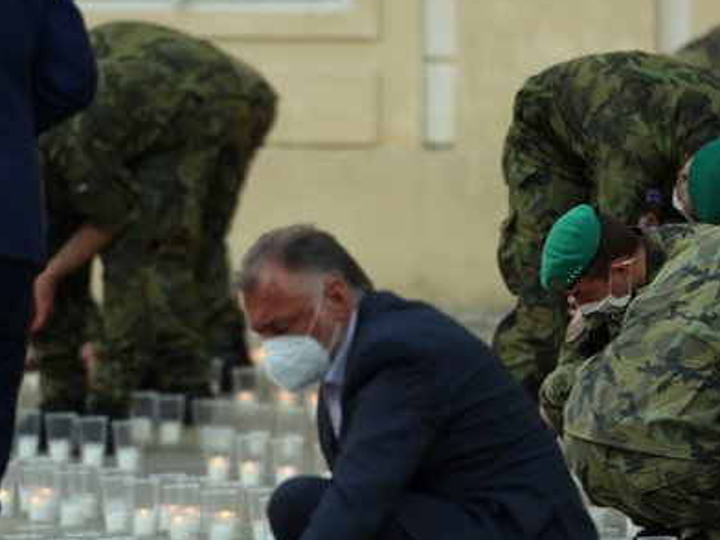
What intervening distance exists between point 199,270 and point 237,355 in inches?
109

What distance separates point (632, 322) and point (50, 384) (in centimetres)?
917

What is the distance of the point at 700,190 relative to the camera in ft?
58.1

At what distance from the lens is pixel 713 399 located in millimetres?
14932

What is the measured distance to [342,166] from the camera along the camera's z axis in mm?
33399

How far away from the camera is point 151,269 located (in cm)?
2404

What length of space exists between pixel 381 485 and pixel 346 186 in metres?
21.7

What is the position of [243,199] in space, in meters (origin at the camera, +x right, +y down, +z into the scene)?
(-0.66, -0.40, 33.37)

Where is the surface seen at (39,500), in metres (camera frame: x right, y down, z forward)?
(-1.08, 0.78, 19.99)

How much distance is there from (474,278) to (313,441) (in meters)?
9.83

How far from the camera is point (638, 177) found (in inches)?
758

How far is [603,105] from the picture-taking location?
1939 cm

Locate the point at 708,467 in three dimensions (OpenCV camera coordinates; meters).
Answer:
(0.87, 0.49, 14.84)

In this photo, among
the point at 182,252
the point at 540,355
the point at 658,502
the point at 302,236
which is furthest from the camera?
the point at 182,252

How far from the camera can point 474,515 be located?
12024mm

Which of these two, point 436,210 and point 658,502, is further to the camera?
point 436,210

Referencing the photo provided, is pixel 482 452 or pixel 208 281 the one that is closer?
pixel 482 452

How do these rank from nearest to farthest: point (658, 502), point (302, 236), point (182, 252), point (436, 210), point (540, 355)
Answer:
point (302, 236) → point (658, 502) → point (540, 355) → point (182, 252) → point (436, 210)

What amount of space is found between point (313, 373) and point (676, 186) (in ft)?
22.6

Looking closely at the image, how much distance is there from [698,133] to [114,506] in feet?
7.44

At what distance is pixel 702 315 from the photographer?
14948mm

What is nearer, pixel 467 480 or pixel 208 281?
pixel 467 480

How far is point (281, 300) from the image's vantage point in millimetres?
11833
